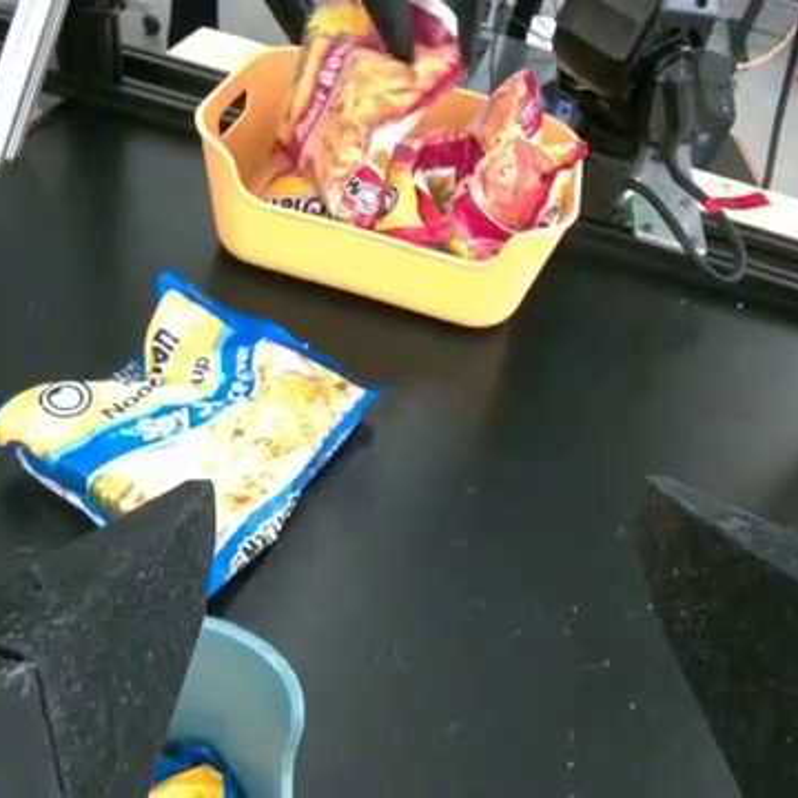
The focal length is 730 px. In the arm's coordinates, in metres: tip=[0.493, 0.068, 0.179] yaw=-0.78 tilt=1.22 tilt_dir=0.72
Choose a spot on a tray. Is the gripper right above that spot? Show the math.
Tray: pixel (375, 251)
Where the gripper would land: below the picture
Offset right in the picture ~ 0.008 m
Offset up in the picture ~ 0.264 m
Picture right, in the arm's axes = (cos(yaw), sin(yaw)) = (cos(-0.78), sin(-0.78)) = (0.711, -0.703)
Picture up, in the arm's axes = (-sin(yaw), cos(yaw)) = (0.703, 0.711)
Move = offset right * picture right + offset up * picture up = 0.008 * (0.711, -0.703) + 0.264 * (0.703, 0.711) = (0.191, 0.182) m
New position = tip + move = (0.493, 0.068) + (0.191, 0.182) = (0.684, 0.250) m
Length of the move = sqrt(0.191**2 + 0.182**2) = 0.264 m
Lined up (within 0.02 m)? 0.264 >= 0.02, so no
